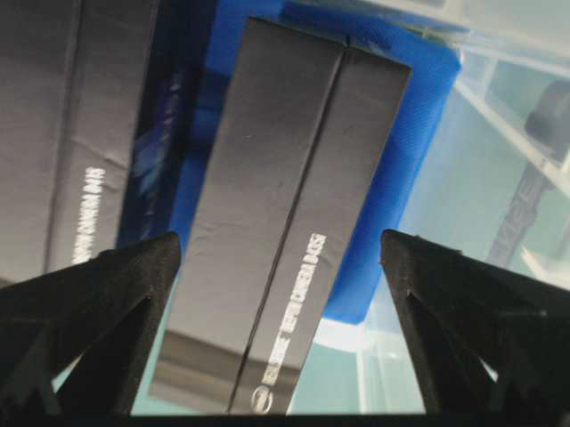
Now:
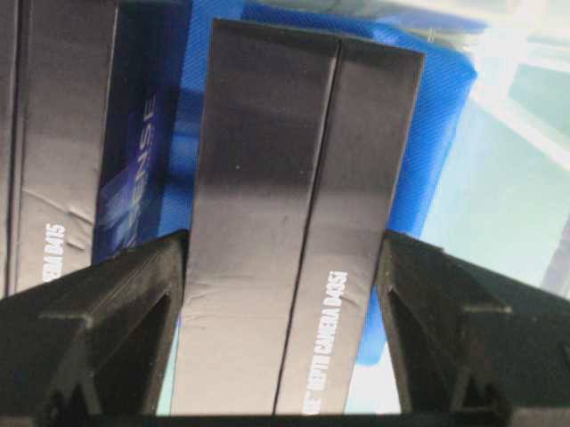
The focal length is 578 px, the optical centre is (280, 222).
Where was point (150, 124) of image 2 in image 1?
[176, 94]
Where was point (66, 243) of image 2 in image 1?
[102, 184]
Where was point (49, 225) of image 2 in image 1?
[90, 168]
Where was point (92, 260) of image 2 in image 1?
[124, 201]
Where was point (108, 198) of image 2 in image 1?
[139, 150]
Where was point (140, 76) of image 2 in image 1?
[171, 52]
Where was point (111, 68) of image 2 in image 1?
[149, 43]
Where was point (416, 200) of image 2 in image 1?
[402, 176]
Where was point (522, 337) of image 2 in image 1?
on the gripper
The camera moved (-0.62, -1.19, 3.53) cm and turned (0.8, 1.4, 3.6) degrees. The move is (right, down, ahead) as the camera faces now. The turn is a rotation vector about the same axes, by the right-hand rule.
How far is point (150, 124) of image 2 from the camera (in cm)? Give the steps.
Same point in image 1: (176, 94)
Lens distortion: small
Corrected for the turn = (176, 94) rotated by (-0.8, -1.4, -3.6) degrees = (154, 109)
Parallax in y = 109 - 124 = -15 px
Pixels from centre = 109 - 222 = -113 px
Depth = (focal length * move down - pixels from centre * move ahead) / parallax = (578 * (-1.19) - (-113) * 3.53) / (-15) = (-687.82 - (-398.89)) / (-15) = -288.93 / (-15) = 19.3 cm
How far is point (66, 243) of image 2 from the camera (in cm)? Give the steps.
Same point in image 1: (102, 184)
Lens distortion: small
Corrected for the turn = (102, 184) rotated by (-0.8, -1.4, -3.6) degrees = (85, 204)
Parallax in y = 204 - 243 = -39 px
Pixels from centre = 204 - 222 = -18 px
Depth = (focal length * move down - pixels from centre * move ahead) / parallax = (578 * (-1.19) - (-18) * 3.53) / (-39) = (-687.82 - (-63.54)) / (-39) = -624.28 / (-39) = 16.0 cm
